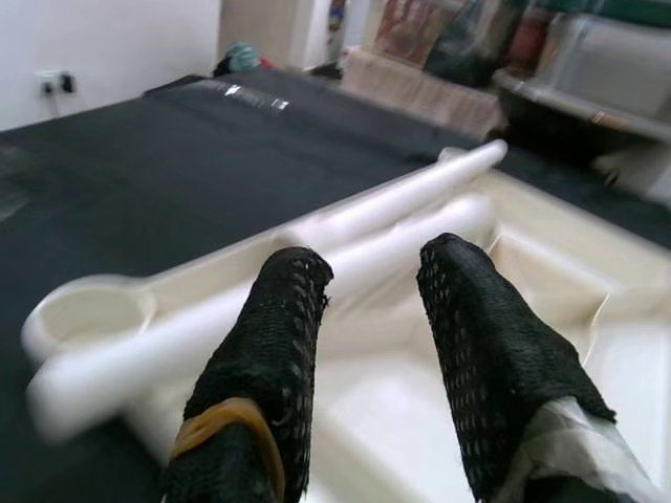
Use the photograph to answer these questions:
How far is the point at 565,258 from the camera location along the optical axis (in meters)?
0.385

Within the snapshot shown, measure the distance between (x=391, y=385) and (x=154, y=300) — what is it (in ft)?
0.464

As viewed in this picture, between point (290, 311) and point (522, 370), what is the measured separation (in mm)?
37

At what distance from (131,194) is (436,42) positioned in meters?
0.990

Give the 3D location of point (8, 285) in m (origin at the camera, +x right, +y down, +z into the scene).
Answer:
(-0.196, 0.023, 0.250)

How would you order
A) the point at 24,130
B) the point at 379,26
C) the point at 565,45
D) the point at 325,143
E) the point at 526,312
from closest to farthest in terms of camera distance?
the point at 526,312, the point at 24,130, the point at 325,143, the point at 565,45, the point at 379,26

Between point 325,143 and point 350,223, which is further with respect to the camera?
point 325,143

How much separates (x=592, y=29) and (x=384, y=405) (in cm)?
79.5

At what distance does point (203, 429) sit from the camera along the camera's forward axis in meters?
0.063

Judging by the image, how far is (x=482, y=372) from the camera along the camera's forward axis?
0.208 feet

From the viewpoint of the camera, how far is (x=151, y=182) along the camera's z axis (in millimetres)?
383

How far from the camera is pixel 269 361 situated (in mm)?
62

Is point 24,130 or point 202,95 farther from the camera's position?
point 202,95

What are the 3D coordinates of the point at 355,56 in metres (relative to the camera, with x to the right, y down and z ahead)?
(0.050, -0.532, 1.179)

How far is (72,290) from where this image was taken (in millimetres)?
193

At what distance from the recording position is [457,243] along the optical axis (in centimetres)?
9.4

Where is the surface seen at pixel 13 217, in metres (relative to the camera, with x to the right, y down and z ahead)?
(-0.233, -0.021, 0.301)

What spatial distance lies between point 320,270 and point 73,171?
360mm

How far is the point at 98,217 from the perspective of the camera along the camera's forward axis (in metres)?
0.326

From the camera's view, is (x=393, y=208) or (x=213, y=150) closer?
(x=393, y=208)

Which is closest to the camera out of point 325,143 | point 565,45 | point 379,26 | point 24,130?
point 24,130

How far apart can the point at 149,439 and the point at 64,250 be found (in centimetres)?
16.3

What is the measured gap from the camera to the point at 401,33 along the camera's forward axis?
112.8 cm
